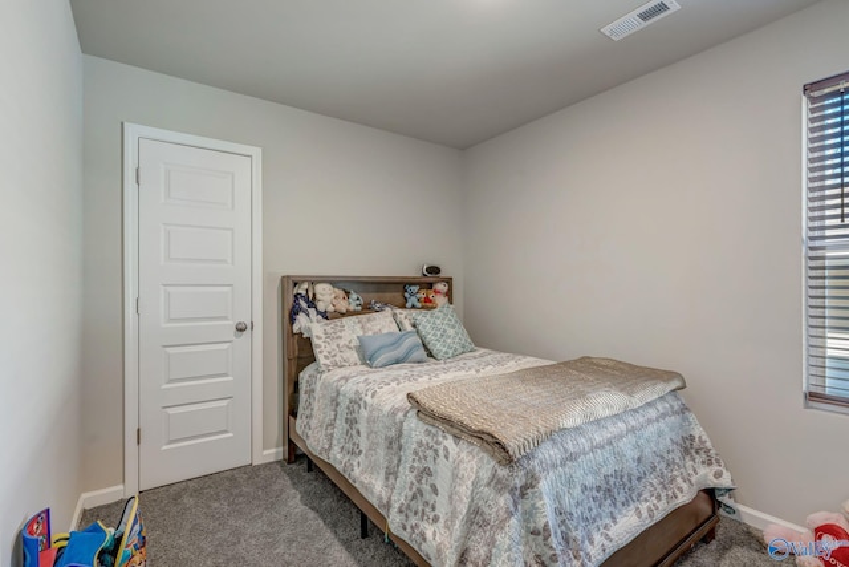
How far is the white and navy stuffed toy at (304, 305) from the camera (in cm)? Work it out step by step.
Edge pixels: (293, 291), (309, 333)
Physical size ~ 32.6 cm
Size in pixels = sqrt((309 - 293)**2 + (333 - 291)**2) = 45 px
Focal length ~ 390 px
Distance = focal length * physical size / size in pixels = 390 * 32.6 / 45 = 282.5 cm
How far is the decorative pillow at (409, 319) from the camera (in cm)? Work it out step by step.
Edge pixels: (392, 311), (423, 311)
Physical size ~ 23.4 cm
Size in pixels = 423 - 392 = 31 px
Distance = focal length * physical size / size in pixels = 390 * 23.4 / 31 = 294.4 cm
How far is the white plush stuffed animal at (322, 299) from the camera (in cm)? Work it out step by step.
Edge pixels: (324, 282), (324, 312)
Physical size ~ 22.1 cm
Size in pixels = 312 - 282 = 30 px
Distance = focal length * physical size / size in pixels = 390 * 22.1 / 30 = 287.3 cm
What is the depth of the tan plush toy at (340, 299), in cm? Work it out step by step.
Edge pixels: (340, 288), (340, 314)
Physical size ~ 19.4 cm
Size in pixels = 314 - 288 = 26 px
Distance = focal length * physical size / size in pixels = 390 * 19.4 / 26 = 291.0 cm
